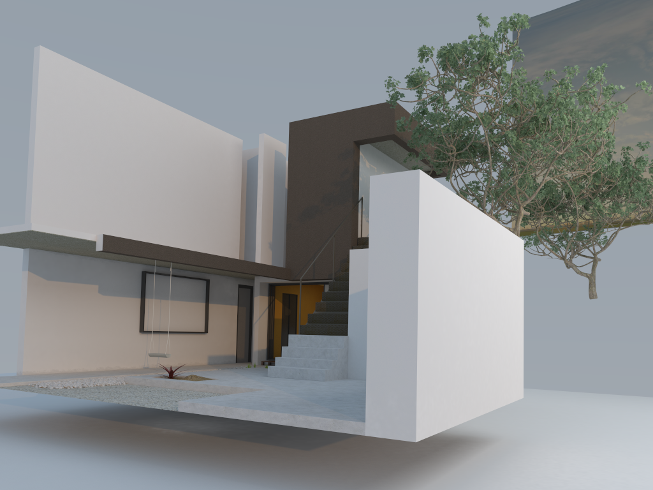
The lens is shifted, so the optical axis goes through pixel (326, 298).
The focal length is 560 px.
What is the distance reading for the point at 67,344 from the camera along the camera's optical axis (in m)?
10.4

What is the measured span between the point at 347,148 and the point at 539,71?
13.9 m

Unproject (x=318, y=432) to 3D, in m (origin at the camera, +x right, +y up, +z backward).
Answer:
(-0.12, -2.07, -8.67)

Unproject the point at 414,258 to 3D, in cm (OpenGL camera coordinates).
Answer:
(76, 35, -491)

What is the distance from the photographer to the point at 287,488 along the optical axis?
559 centimetres

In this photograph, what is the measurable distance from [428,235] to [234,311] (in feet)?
32.4

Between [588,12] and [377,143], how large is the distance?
45.6ft

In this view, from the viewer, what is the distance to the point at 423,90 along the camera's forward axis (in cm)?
862

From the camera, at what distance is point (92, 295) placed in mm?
10823

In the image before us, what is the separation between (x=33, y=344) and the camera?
32.2 ft

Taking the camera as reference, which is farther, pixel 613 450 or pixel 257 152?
pixel 257 152

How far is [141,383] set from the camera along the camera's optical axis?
8917 mm

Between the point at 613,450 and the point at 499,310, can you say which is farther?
the point at 613,450

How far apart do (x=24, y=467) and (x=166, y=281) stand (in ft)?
21.7

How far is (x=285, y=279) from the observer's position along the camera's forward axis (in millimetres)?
12935

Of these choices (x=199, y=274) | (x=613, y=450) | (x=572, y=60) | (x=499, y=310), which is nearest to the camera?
(x=499, y=310)

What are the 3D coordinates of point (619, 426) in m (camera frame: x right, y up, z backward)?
(5.18, -2.27, -9.96)

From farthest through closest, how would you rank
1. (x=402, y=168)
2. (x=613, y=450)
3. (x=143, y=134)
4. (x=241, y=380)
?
(x=402, y=168), (x=143, y=134), (x=241, y=380), (x=613, y=450)

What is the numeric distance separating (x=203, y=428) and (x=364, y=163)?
7.12 metres

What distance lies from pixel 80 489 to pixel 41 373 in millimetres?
5258

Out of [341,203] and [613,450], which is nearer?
[613,450]

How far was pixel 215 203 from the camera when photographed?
13.8 metres

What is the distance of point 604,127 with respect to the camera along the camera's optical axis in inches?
389
